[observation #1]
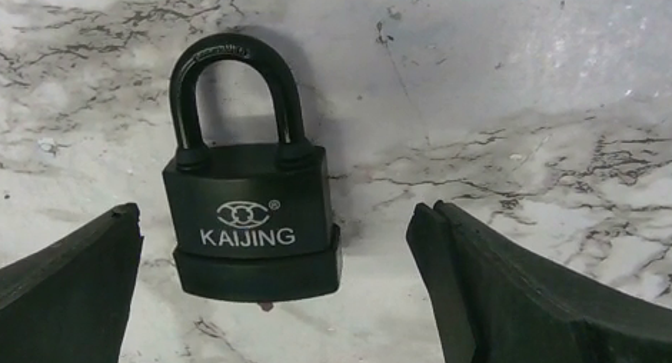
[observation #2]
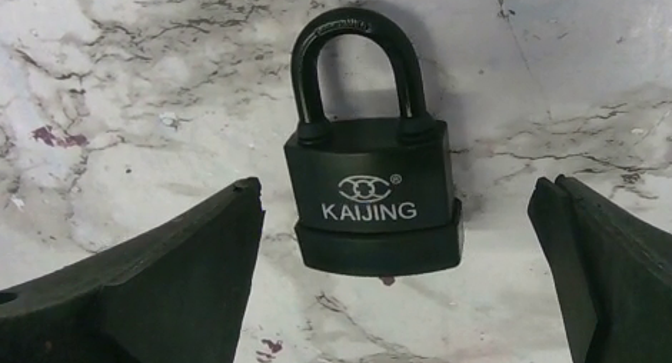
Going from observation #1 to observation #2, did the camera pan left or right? left
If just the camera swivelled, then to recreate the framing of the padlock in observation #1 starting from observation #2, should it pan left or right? right
